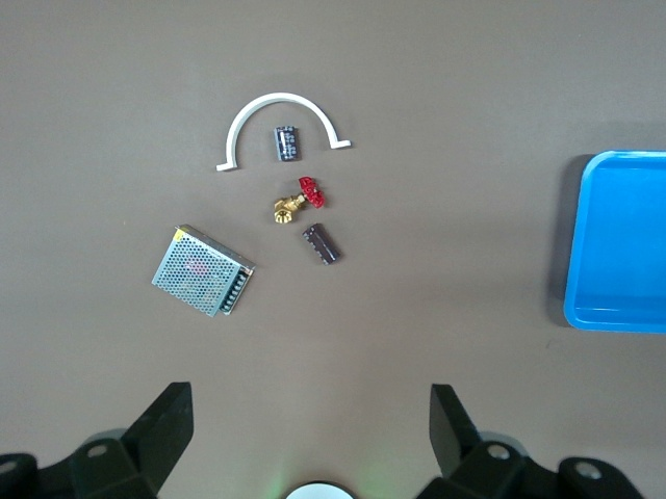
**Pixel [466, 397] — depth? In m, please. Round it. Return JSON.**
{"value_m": 0.67}

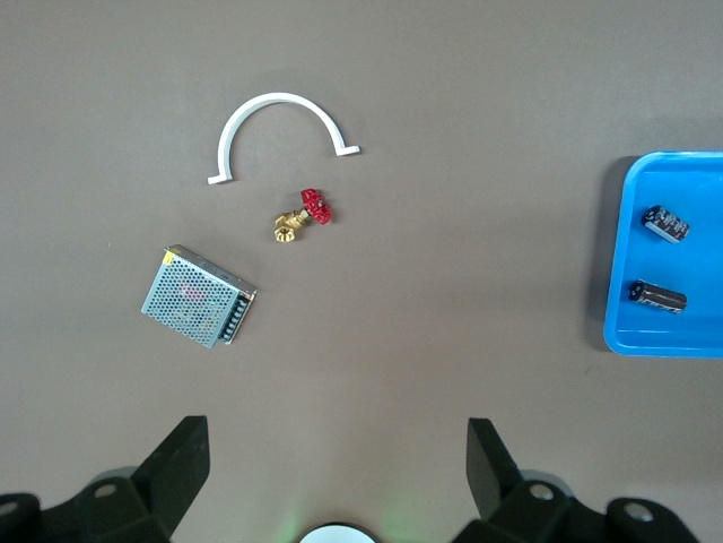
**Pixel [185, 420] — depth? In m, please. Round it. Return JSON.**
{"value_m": 0.15}

